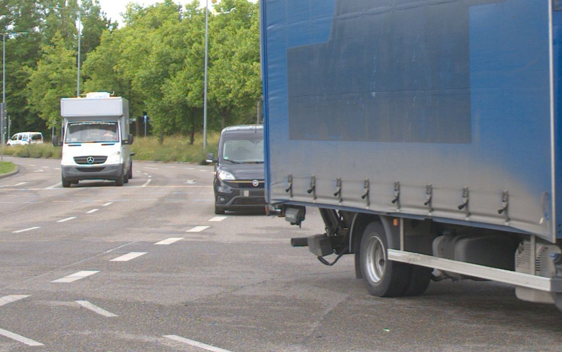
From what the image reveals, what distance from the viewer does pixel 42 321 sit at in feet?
44.9

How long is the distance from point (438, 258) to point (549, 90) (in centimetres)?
261

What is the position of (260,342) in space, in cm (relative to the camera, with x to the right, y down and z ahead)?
(-16, 132, 1217)

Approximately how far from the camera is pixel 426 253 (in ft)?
48.8

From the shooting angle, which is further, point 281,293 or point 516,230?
point 281,293

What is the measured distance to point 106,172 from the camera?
157ft

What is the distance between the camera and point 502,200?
12.5 m

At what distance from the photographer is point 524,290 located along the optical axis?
12.5 m

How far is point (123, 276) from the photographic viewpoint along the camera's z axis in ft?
60.4

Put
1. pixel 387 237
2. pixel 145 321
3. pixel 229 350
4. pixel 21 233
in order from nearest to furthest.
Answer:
pixel 229 350
pixel 145 321
pixel 387 237
pixel 21 233

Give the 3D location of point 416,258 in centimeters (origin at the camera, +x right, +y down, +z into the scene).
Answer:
(129, 77, 1441)

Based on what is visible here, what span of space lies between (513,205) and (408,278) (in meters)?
3.15

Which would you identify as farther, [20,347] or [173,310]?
[173,310]

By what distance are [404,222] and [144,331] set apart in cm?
347

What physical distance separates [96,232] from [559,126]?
15.6 meters

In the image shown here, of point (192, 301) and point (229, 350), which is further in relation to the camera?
point (192, 301)

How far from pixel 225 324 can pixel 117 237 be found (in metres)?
11.8

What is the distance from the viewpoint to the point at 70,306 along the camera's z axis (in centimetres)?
1485

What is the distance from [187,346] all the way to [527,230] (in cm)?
287

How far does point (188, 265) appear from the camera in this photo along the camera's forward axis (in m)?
19.9

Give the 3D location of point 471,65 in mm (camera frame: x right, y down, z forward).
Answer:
(1628, -934, 12965)

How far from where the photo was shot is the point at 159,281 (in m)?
17.7

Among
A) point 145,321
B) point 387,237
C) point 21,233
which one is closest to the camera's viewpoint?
point 145,321
